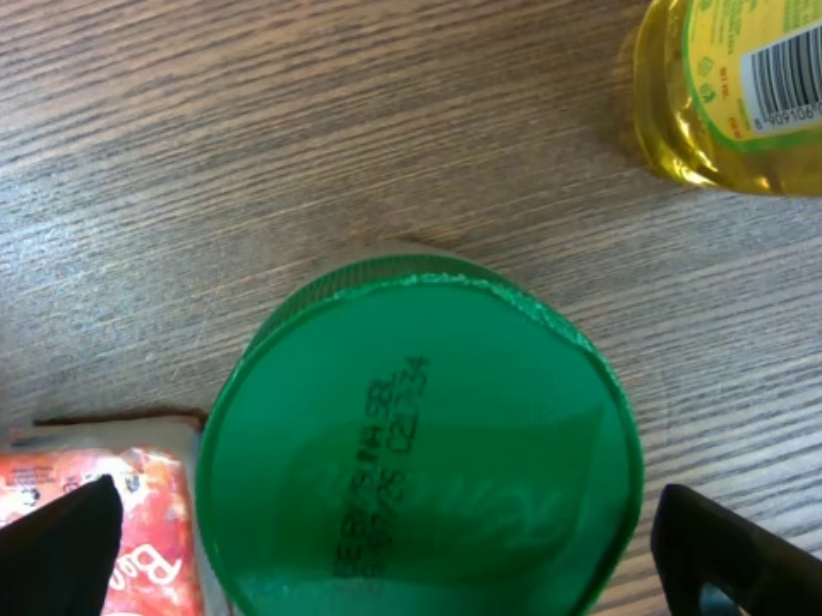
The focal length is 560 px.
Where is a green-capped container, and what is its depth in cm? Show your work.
Location: (427, 447)
Opposite edges: (204, 435), (637, 435)
Span in pixels = 637 − 204 = 433 px
Physical span ≈ 6.2 cm
Depth = focal length × physical span / span in pixels = 560 × 6.2 / 433 = 8.0 cm
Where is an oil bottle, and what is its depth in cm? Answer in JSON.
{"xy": [778, 94], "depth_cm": 10.3}
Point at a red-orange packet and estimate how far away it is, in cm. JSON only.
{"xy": [156, 534], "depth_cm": 14.0}
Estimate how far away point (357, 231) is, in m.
0.157
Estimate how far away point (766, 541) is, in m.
0.071
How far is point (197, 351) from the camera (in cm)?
16.1
